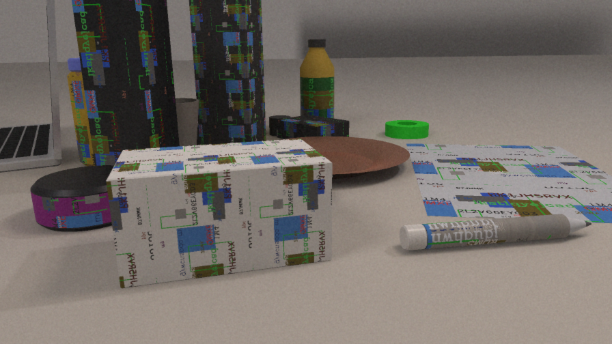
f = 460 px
1. what is distance of the can at x=73, y=199 to the camera
(Unit: centimeters)
35.6 centimeters.
2. Can you tell me whether the box at x=311, y=127 or the marker at x=488, y=231 is closer to the camera?
The marker.
3. Range to point x=70, y=164? (Unit: centimeters)
58.0 centimeters.
4. i need the depth for point x=481, y=234
(Unit: centimeters)
32.4 centimeters.
5. the depth at point x=221, y=227? (Unit: centimeters)
28.5 centimeters.
6. camera to point x=214, y=104 distance pls
(Unit: centimeters)
59.7 centimeters.
7. distance from camera to point x=137, y=104? (Unit: centimeters)
46.9 centimeters.
